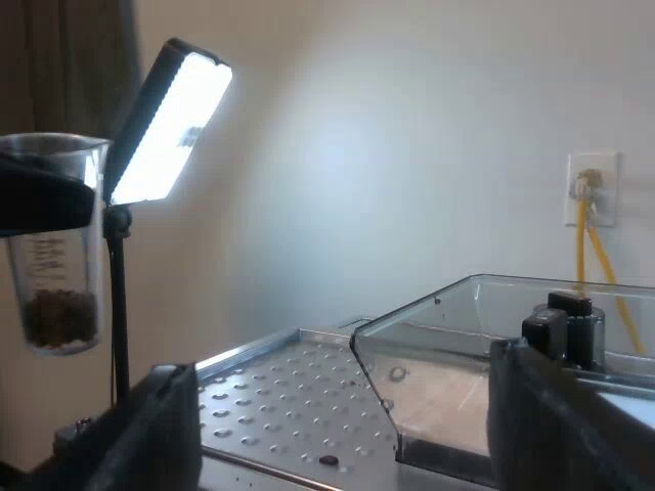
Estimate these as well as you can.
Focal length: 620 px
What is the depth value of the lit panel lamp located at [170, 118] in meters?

Around 0.93 m

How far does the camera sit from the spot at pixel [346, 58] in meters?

Around 1.30 m

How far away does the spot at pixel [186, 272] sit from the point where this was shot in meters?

Around 1.62 m

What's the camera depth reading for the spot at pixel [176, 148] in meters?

Around 1.01 m

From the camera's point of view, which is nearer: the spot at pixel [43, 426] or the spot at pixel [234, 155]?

The spot at pixel [234, 155]

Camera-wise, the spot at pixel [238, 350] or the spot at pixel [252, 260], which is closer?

The spot at pixel [238, 350]

